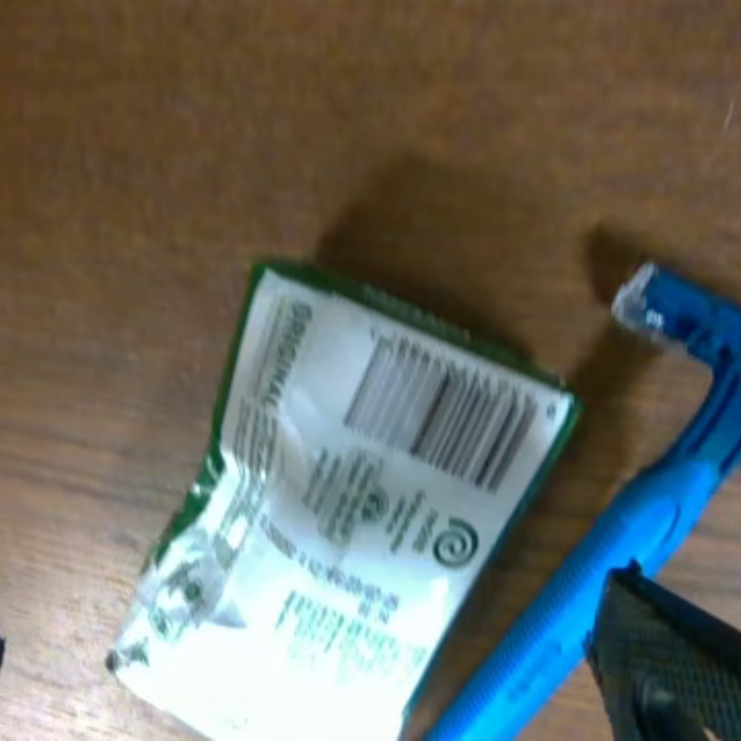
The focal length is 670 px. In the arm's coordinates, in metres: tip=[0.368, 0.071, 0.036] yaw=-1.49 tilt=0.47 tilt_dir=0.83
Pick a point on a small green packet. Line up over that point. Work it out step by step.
Small green packet: pixel (392, 429)
Where the gripper would land: (317, 576)
Offset right in the picture ~ 0.011 m
Offset up in the picture ~ 0.024 m
Picture right, in the arm's axes = (cos(yaw), sin(yaw)) = (cos(-1.49), sin(-1.49)) = (0.081, -0.997)
Picture up, in the arm's axes = (-sin(yaw), cos(yaw)) = (0.997, 0.081)
Move = offset right * picture right + offset up * picture up = 0.011 * (0.081, -0.997) + 0.024 * (0.997, 0.081) = (0.025, -0.009) m
Goal = tip + move = (0.368, 0.071) + (0.025, -0.009) = (0.393, 0.062) m
Length of the move = sqrt(0.025**2 + (-0.009)**2) = 0.027 m
Lined up already (within 0.02 m)? 0.027 >= 0.02, so no
